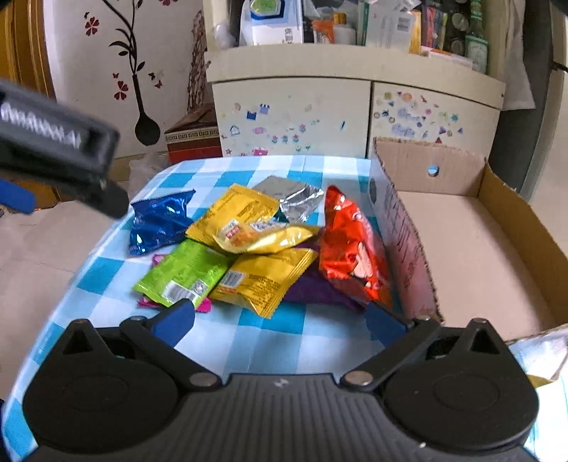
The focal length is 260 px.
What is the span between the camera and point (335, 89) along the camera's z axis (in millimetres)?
372

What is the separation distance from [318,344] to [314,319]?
2.4 centimetres

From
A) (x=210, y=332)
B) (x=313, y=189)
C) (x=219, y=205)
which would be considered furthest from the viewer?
(x=313, y=189)

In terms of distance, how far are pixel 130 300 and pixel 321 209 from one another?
251mm

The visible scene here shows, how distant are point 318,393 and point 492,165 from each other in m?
0.66

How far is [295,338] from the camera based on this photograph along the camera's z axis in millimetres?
206

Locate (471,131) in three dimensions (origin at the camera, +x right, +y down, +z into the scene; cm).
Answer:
(35.5, -20.2, 37.0)

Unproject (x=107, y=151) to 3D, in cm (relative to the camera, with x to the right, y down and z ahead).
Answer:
(-6.1, -3.1, 7.5)

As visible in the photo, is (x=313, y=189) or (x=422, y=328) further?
(x=313, y=189)

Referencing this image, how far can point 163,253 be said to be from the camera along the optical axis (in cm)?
28.2

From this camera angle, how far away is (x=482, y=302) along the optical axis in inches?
7.99

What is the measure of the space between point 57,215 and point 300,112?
1167mm

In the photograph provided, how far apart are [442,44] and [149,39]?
0.94 meters

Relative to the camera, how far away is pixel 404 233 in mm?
207

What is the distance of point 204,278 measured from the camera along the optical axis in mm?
222

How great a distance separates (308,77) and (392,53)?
14.6cm

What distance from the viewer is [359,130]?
1.362ft

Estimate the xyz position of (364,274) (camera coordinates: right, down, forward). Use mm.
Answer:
(58, 25, 180)

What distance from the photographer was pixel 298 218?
30.5 cm

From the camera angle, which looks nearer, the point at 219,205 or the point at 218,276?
the point at 218,276

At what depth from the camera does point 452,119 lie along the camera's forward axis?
1.201ft

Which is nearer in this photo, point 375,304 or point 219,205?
point 375,304

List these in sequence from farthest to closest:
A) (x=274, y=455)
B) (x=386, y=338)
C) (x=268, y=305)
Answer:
(x=268, y=305) → (x=386, y=338) → (x=274, y=455)
